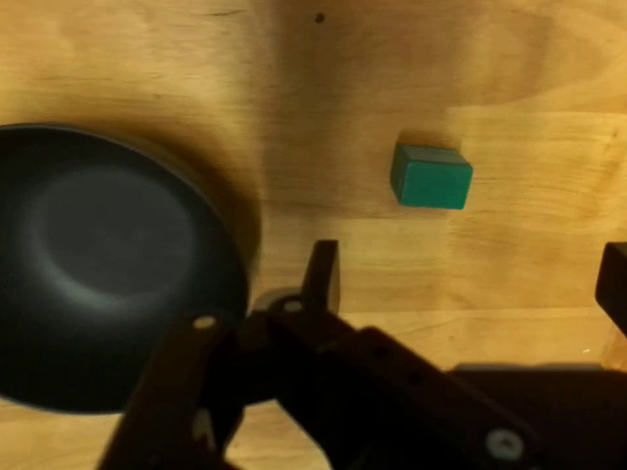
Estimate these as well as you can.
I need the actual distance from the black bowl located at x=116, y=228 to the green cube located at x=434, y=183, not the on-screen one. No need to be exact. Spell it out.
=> twenty centimetres
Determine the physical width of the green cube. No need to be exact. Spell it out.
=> five centimetres
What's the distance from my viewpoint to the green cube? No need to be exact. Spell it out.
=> twenty-eight centimetres
